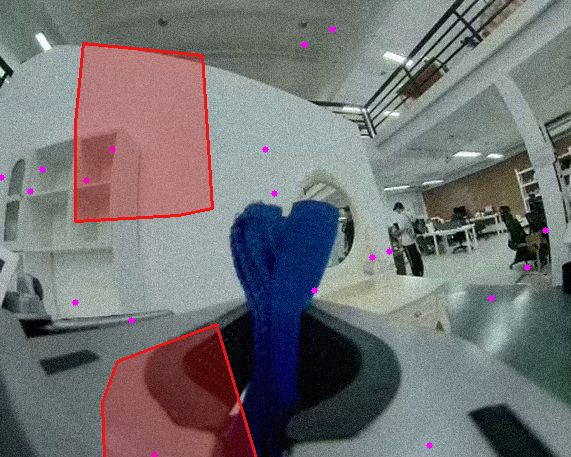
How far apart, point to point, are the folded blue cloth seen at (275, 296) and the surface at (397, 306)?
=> 980 millimetres
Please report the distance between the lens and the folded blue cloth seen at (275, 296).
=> 88 millimetres
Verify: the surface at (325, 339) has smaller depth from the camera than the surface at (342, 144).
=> yes
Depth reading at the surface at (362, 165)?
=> 1396 millimetres
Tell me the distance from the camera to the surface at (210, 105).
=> 1126 millimetres
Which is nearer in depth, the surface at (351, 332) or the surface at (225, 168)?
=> the surface at (351, 332)
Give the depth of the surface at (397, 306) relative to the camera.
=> 834 millimetres
